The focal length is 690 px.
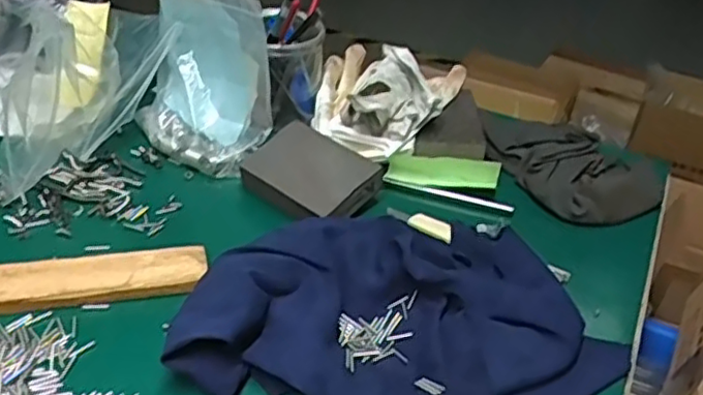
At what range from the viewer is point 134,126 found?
0.63 metres

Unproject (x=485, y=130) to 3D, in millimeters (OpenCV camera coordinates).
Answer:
(125, -62, 638)

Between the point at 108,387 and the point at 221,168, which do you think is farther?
the point at 221,168

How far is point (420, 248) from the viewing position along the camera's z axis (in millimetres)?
486

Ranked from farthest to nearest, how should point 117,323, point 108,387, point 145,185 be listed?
point 145,185 > point 117,323 > point 108,387

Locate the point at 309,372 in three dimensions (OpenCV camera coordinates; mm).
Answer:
(-25, 103, 405)

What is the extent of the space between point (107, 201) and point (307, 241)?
0.595ft

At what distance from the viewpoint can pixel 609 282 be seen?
52.6cm

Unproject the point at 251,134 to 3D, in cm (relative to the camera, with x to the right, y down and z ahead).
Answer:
(-8.7, -5.5, 60.1)

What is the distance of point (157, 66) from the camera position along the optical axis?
637 mm

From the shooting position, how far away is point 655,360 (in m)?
0.78

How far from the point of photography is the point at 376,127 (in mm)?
609

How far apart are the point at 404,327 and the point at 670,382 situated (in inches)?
16.40

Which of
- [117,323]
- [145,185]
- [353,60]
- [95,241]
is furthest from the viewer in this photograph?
[353,60]

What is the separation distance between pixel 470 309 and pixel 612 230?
17.1cm

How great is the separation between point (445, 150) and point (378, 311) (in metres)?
0.20

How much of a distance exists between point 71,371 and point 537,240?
1.120 ft

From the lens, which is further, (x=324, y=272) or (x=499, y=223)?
(x=499, y=223)

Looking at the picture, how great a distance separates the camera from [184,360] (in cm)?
40.2

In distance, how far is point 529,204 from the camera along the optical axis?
1.930 ft

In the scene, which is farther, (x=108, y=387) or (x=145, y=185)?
(x=145, y=185)

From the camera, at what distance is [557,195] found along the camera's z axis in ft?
1.91

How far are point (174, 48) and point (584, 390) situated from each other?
0.45 m
